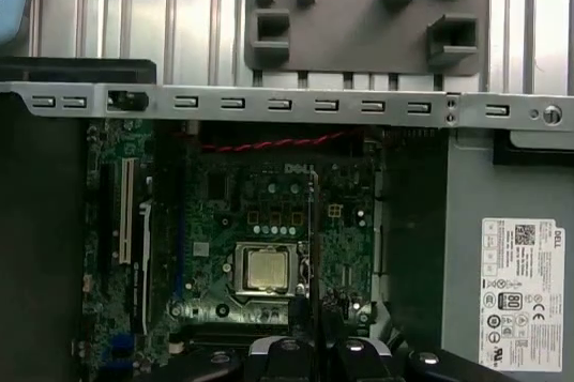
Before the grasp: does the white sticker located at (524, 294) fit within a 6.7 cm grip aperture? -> yes
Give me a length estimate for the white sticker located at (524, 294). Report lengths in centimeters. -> 7.7 cm
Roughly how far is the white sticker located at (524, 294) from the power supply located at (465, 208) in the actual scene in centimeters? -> 5.3 cm
